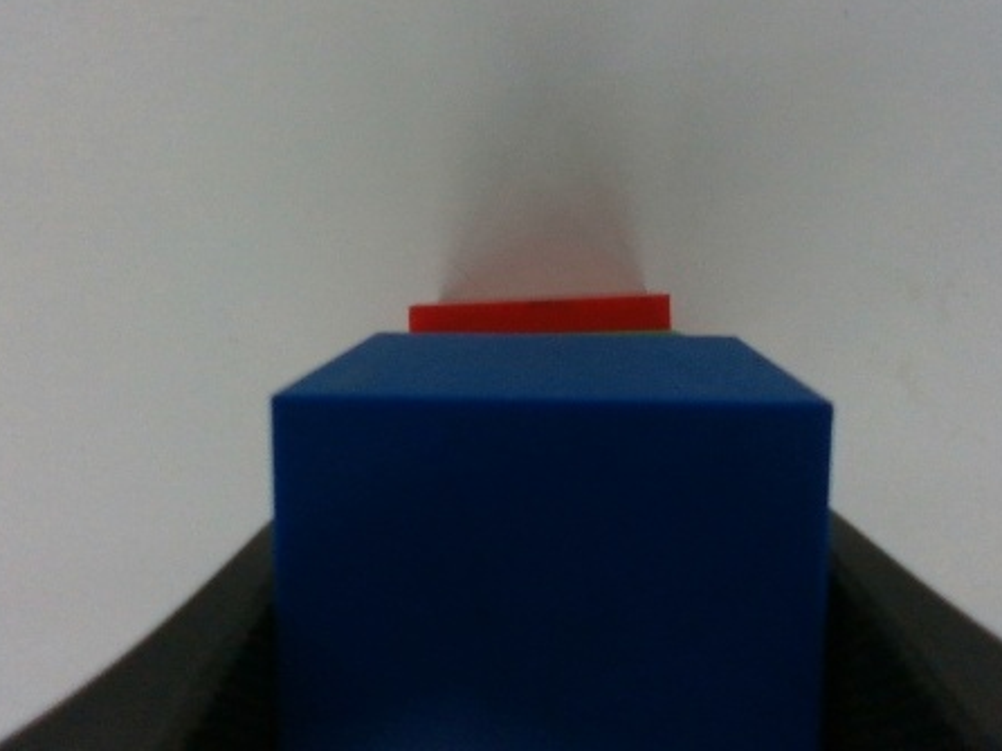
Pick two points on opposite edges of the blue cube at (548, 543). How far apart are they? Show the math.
Physical size ~ 5.4 cm
Edge pixels: (275, 543), (825, 543)
Size in the image = 825 - 275 = 550 px
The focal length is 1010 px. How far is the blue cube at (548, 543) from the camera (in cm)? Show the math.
Depth = focal length * physical size / size in the image = 1010 * 5.4 / 550 = 9.9 cm
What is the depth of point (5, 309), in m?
0.228
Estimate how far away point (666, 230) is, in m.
0.231
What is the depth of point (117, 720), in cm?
7.9
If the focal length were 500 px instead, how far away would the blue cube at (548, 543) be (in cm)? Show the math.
Depth = focal length * physical size / size in the image = 500 * 5.4 / 550 = 4.9 cm
